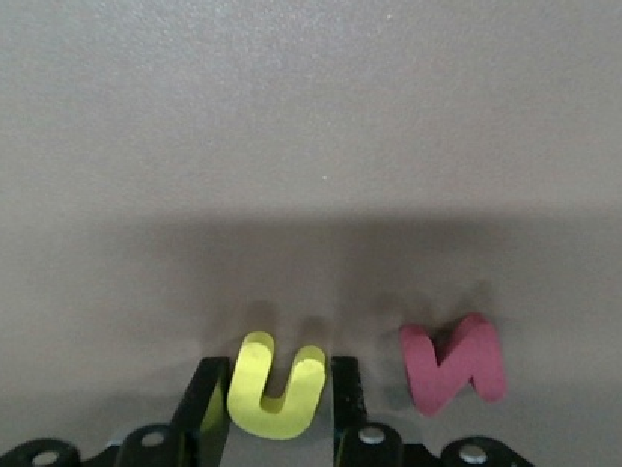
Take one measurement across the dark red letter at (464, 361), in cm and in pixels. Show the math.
Physical size ≈ 2.5 cm
Opposite edges: (406, 372), (502, 354)
Size in pixels = √((502 − 406)² + (372 − 354)²) = 98 px
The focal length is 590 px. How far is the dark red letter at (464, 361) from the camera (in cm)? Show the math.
Depth = focal length × physical size ÷ size in pixels = 590 × 2.5 ÷ 98 = 15.1 cm
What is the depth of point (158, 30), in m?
0.148
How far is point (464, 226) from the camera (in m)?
0.154
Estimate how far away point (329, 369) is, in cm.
15.8
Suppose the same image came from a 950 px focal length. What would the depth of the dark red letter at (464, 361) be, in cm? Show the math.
Depth = focal length × physical size ÷ size in pixels = 950 × 2.5 ÷ 98 = 24.2 cm
